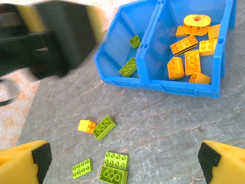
1. Along its longest axis, how long is the green brick at pixel 104,127, in mm? Roughly is fine. Just the number.
68
2. Tell me the distance from the viewpoint to the green brick at pixel 104,127. [mm] Roughly is fine. Just the number.
407
